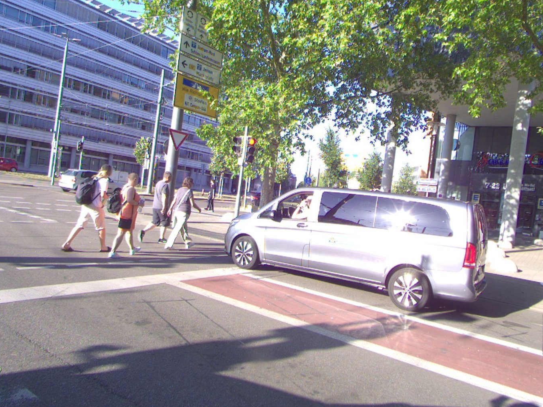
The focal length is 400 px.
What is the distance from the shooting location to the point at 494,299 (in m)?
7.97

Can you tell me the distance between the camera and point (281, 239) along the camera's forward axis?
25.3 ft

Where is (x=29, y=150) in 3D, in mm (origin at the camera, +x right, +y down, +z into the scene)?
(-33319, -7033, 56826)

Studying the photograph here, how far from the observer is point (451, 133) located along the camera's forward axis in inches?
1338

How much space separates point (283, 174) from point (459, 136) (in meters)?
21.0

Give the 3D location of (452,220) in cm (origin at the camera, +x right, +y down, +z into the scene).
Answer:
(285, 26, 606)

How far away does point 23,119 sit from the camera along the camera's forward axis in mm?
55422

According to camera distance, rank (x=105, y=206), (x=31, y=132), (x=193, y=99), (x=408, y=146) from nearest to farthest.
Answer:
(x=105, y=206) < (x=193, y=99) < (x=408, y=146) < (x=31, y=132)

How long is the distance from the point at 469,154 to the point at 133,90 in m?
53.2

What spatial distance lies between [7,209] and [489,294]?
14.6m

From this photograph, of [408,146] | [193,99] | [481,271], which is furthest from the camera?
[408,146]

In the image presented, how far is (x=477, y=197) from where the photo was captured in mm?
33863

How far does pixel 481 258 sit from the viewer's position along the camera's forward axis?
237 inches

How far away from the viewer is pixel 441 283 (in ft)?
19.9

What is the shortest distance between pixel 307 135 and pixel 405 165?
133 ft

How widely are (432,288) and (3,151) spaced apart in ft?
200

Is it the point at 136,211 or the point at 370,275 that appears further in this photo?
the point at 136,211

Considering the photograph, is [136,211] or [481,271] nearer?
[481,271]

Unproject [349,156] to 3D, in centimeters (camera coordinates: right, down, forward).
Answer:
(993, -575, 4932)

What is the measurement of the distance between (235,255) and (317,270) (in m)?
1.89

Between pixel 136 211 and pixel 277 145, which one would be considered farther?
pixel 277 145

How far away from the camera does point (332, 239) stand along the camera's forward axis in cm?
717

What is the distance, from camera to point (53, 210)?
15.1 m
